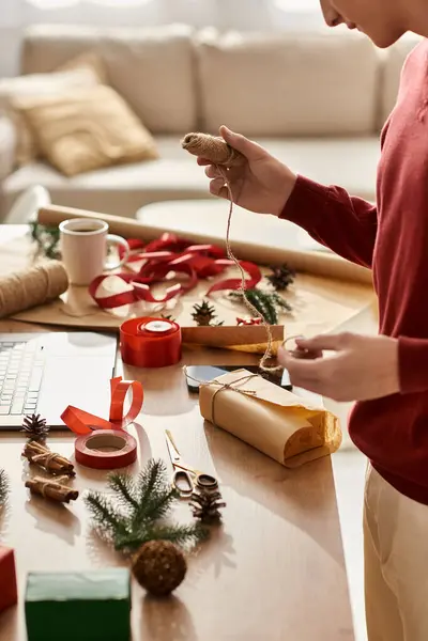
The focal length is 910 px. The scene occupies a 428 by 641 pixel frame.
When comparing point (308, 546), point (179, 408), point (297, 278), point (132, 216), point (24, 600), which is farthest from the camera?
point (132, 216)

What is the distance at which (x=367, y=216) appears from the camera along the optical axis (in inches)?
47.0

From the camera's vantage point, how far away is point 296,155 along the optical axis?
3.88 m

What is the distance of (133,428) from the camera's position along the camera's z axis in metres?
1.11

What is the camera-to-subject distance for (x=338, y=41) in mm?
4078

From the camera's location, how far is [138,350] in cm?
128

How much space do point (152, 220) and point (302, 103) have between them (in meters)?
1.71

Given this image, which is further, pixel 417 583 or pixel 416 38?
pixel 416 38

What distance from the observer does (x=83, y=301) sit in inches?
59.6

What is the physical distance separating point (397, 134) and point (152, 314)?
593mm

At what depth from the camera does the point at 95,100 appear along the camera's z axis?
12.5 ft

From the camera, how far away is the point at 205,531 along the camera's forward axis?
2.94 feet

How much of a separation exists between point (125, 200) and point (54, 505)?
2655 millimetres

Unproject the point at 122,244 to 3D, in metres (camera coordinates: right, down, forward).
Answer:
(-0.17, -0.14, 1.66)

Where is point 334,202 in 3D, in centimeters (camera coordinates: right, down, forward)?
(16, -15, 118)

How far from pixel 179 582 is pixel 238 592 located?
55 millimetres

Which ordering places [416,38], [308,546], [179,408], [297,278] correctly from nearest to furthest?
[308,546]
[179,408]
[297,278]
[416,38]

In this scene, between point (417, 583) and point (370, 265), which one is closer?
point (417, 583)

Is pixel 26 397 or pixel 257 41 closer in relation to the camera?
pixel 26 397

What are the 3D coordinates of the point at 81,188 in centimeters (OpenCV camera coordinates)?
(-51, -51, 351)

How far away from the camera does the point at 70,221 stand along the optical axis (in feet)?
5.27

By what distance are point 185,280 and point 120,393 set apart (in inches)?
20.0

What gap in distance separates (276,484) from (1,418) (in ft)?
1.18
